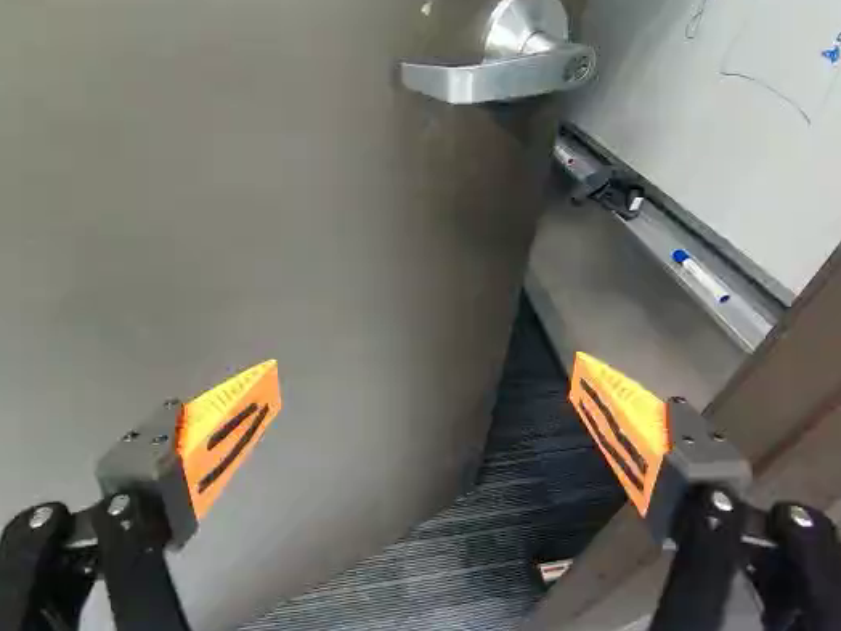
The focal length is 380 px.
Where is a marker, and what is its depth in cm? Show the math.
Position in the image: (682, 257)
Endpoints: (674, 251), (726, 299)
Size in the image = √((726 - 674)² + (299 - 251)²) = 71 px
True size ≈ 11.5 cm
Depth = focal length × true size / size in the image = 380 × 11.5 / 71 = 61.5 cm
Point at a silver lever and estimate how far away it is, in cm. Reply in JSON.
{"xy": [528, 61], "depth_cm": 25.1}
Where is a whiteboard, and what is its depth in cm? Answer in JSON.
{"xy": [753, 12], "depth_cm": 52.4}
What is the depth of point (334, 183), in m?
0.31
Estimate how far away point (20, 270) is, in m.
0.24
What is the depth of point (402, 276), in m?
0.41
